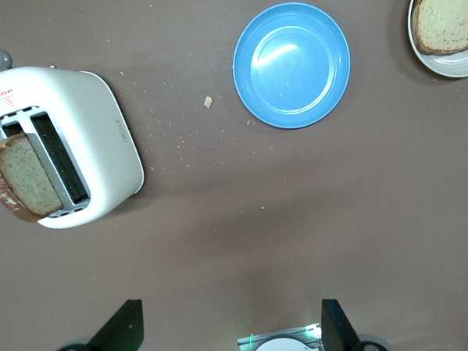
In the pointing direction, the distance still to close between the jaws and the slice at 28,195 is 215 millimeters.
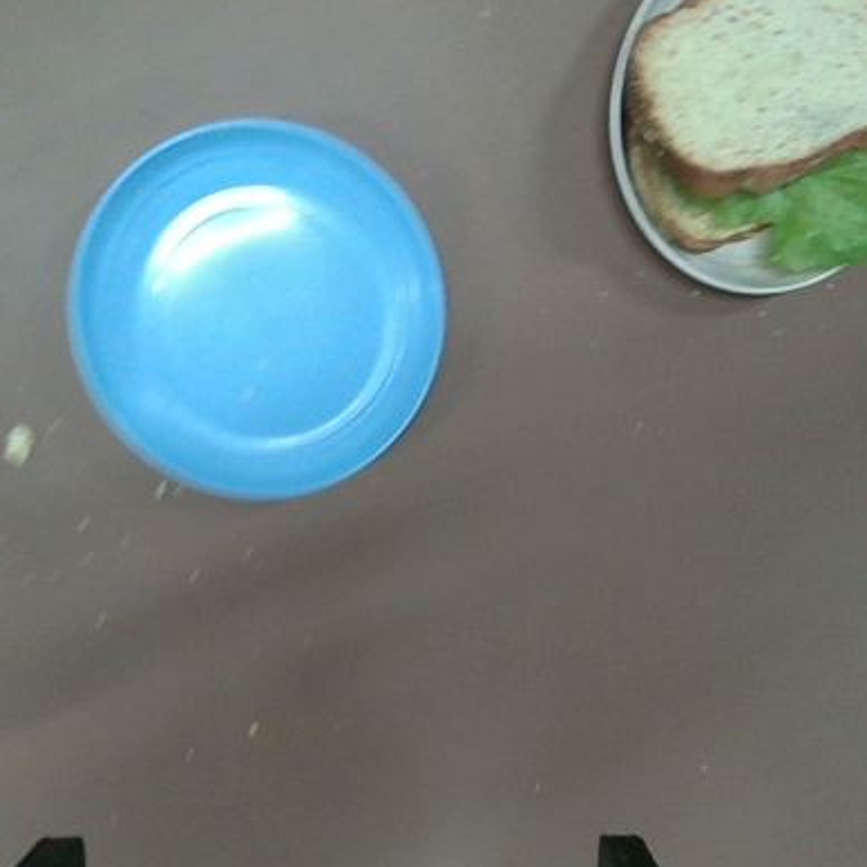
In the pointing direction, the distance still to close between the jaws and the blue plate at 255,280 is 330 millimeters.
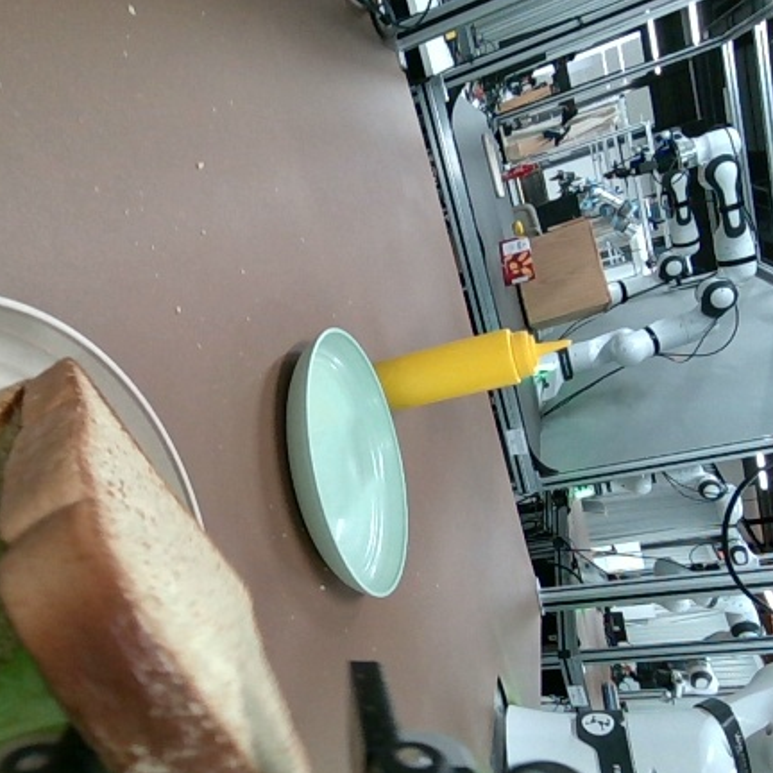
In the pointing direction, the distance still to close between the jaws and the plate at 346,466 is 388 millimeters.
